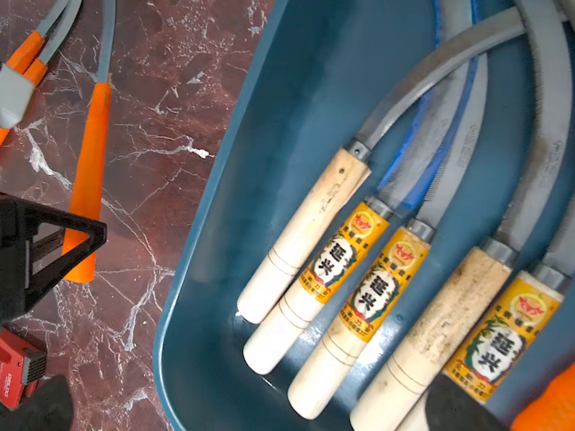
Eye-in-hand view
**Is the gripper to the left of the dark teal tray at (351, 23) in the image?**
yes

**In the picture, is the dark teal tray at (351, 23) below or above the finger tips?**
above

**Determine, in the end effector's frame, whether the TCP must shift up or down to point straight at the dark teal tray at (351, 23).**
up

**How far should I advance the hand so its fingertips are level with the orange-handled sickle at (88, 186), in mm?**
approximately 183 millimeters

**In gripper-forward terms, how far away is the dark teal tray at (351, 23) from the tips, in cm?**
approximately 19.3 centimeters

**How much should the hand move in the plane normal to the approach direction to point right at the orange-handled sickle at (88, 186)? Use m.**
left 0.124 meters / down 0.031 meters

